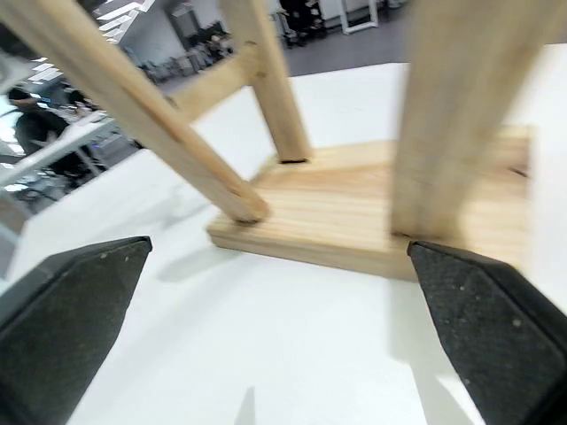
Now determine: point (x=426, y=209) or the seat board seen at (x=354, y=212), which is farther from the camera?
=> The seat board seen at (x=354, y=212).
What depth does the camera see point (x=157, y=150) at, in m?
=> 0.176 m.
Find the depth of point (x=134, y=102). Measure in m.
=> 0.145 m.
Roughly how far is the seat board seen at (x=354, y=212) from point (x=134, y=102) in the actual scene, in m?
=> 0.154 m.
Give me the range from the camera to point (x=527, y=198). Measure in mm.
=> 156 mm.
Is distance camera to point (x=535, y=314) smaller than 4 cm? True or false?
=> False.
